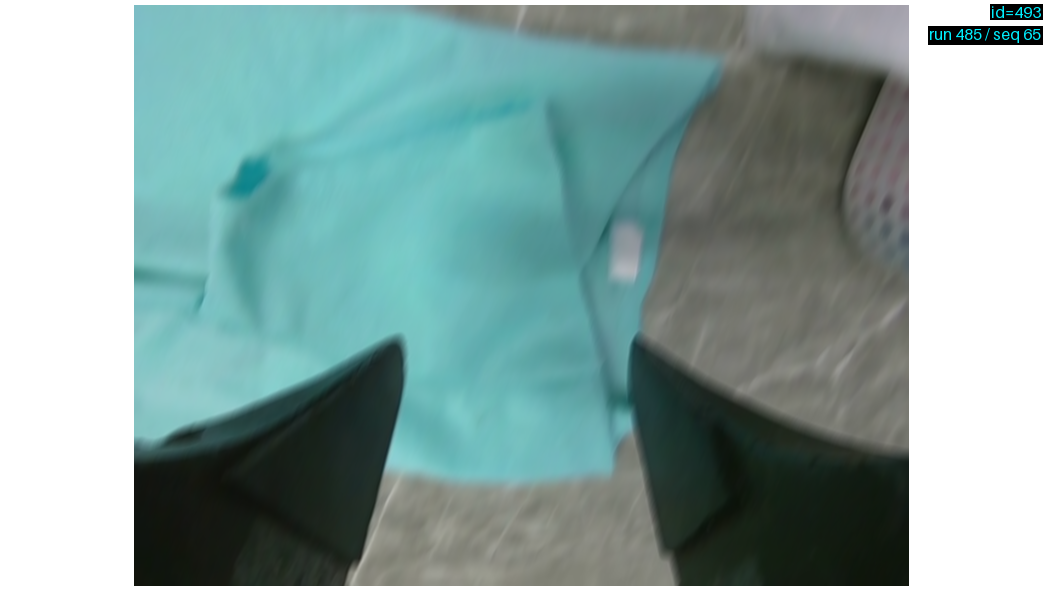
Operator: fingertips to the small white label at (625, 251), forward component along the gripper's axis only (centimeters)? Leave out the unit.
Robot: 9.0
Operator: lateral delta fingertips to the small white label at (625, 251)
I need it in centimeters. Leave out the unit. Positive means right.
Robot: +5.2
